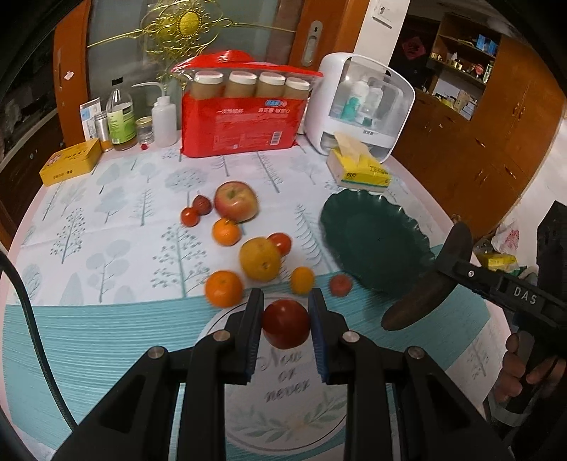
Query: With +z pointing forward from the camera, does the red tomato at (286,327) have the greater z coordinate compared with the yellow tissue pack at (358,170)?
a: no b: yes
Result: a: no
Query: Assuming they are the same real size, which would fill more of this camera's frame, the yellow tissue pack at (358,170) or the pear-like yellow fruit at (260,258)?
a: the yellow tissue pack b: the pear-like yellow fruit
Result: b: the pear-like yellow fruit
Query: Panning which way, right or left, would bring the dark green scalloped plate at (375,244) through the centre of the view before it exits?
a: left b: right
Result: b: right
